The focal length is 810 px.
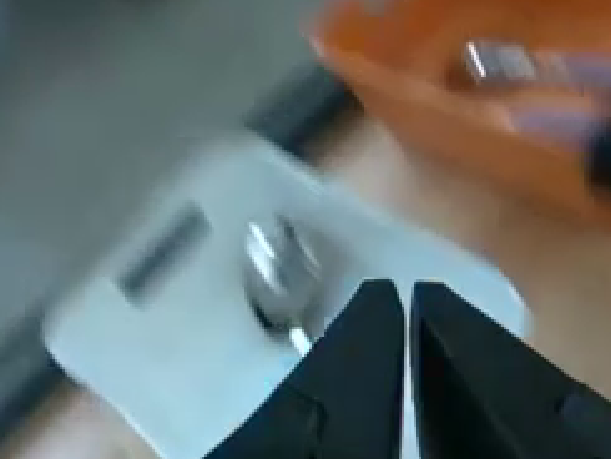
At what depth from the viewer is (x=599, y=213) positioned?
0.36 meters

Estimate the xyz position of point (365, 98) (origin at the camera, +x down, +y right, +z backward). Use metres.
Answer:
(-0.069, 0.032, -0.418)

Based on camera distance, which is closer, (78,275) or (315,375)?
(315,375)

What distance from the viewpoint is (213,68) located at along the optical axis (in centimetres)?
210.5

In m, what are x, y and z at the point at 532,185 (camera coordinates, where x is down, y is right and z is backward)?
(-0.021, 0.106, -0.374)

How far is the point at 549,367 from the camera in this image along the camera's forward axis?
79 millimetres

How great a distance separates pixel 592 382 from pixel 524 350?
11.07 inches

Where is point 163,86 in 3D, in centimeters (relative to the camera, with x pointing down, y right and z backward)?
(-38.5, -37.6, -215.0)

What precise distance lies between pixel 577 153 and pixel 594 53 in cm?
15.0

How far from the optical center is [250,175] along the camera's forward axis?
1.324 ft

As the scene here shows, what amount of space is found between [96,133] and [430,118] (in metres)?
1.89

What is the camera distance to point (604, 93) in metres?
0.42

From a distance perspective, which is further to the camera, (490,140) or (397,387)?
(490,140)

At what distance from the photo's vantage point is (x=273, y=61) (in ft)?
6.62

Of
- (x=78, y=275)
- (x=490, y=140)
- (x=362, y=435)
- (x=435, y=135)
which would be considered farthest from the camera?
(x=78, y=275)

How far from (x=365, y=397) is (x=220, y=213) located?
34.4 cm

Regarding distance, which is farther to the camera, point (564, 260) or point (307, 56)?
point (307, 56)

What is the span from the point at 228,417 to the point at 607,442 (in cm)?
35.0

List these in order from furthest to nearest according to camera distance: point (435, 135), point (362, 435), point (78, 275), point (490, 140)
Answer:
point (78, 275)
point (435, 135)
point (490, 140)
point (362, 435)

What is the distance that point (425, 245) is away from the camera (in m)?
0.32

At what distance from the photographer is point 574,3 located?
1.466 feet

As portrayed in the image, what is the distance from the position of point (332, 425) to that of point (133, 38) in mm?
2410

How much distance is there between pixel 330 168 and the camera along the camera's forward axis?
1.581 ft
